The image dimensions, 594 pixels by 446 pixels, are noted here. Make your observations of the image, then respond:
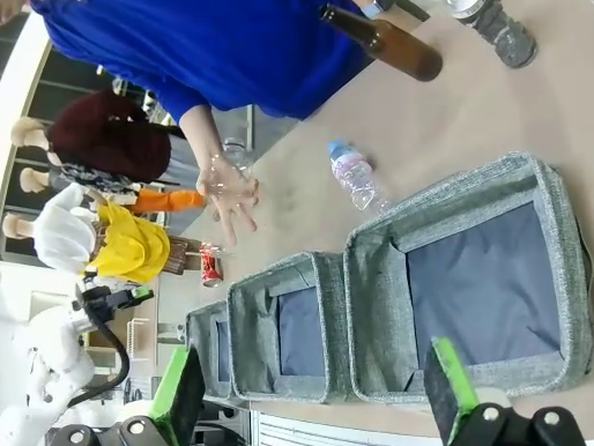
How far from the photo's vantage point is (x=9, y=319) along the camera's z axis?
4.58 m

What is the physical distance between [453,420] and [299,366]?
0.65m

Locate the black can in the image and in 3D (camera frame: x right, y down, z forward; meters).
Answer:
(487, 6), at (0.194, -0.226, 0.360)

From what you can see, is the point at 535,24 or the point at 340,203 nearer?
the point at 535,24

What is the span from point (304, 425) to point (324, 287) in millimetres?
527

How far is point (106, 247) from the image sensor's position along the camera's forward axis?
7.831 ft

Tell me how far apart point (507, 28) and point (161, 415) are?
0.48 meters

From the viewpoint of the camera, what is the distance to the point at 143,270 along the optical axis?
2.54 metres

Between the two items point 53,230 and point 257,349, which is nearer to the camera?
point 257,349

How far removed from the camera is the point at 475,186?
16.01 inches

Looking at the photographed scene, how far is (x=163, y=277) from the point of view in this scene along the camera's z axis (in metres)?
2.64

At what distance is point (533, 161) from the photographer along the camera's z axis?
0.34 meters

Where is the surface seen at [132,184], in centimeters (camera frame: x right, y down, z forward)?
(-94.0, -22.7, 226.0)

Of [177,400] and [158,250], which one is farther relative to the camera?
[158,250]

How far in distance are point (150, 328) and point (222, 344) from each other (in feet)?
4.68

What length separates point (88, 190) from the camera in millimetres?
2379

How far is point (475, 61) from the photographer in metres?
0.50

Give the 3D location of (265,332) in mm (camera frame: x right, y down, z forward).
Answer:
(-63, 214, 802)
